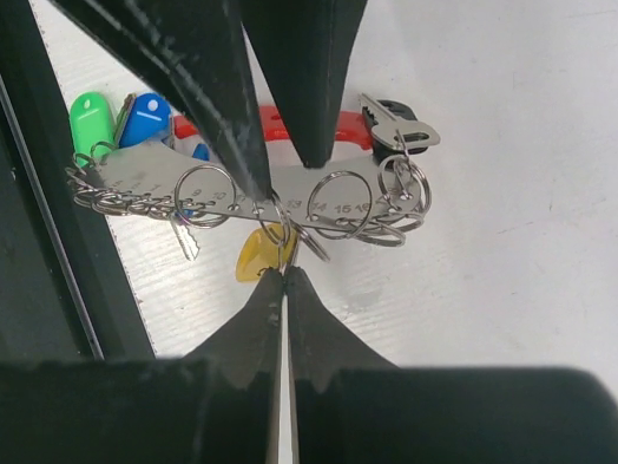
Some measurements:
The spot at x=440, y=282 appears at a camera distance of 245 mm.
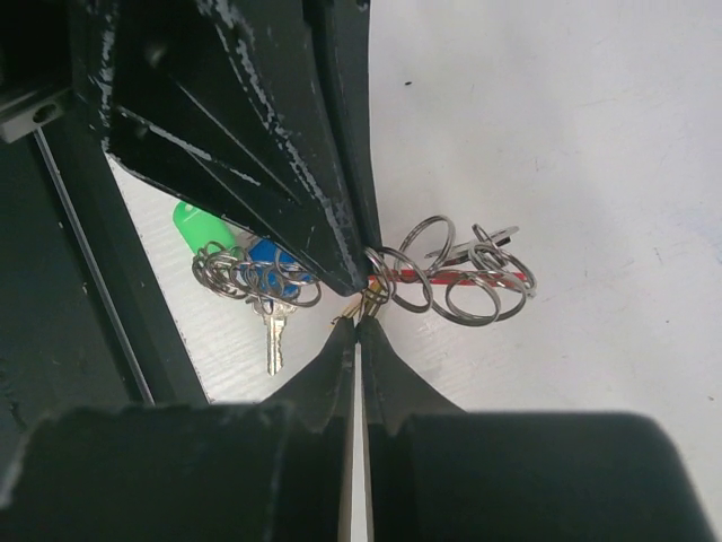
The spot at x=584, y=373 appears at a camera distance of 244 mm.
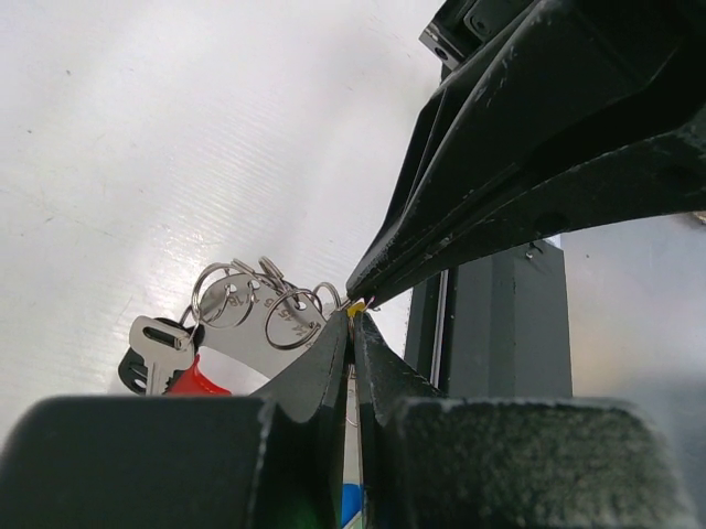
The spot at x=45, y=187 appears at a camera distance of 226 mm.
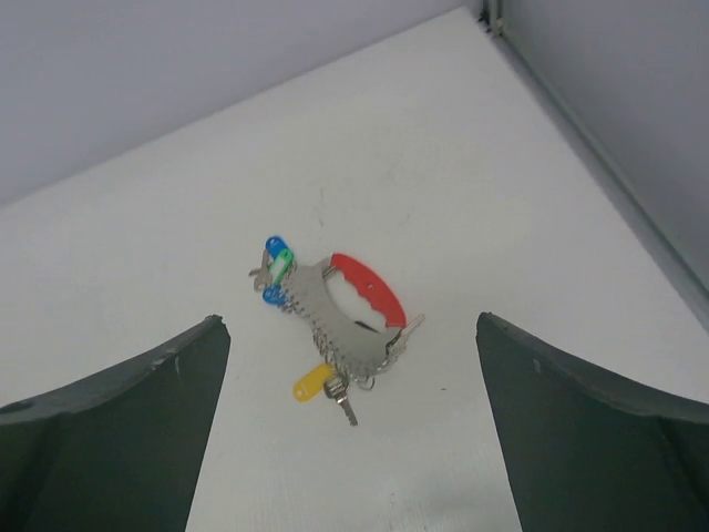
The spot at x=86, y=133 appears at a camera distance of 669 mm.
